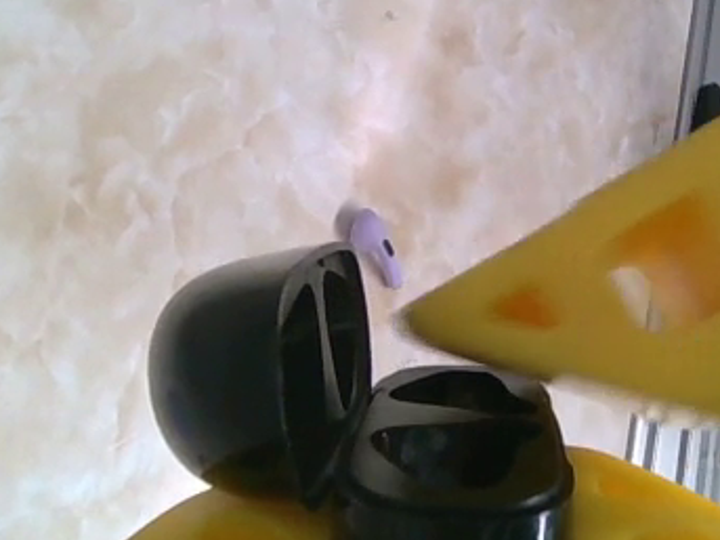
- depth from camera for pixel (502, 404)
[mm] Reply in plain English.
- The depth is 90 mm.
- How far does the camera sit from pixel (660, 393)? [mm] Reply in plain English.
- Pixel (660, 393) sits about 72 mm away.
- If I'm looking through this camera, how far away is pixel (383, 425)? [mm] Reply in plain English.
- Somewhere near 83 mm.
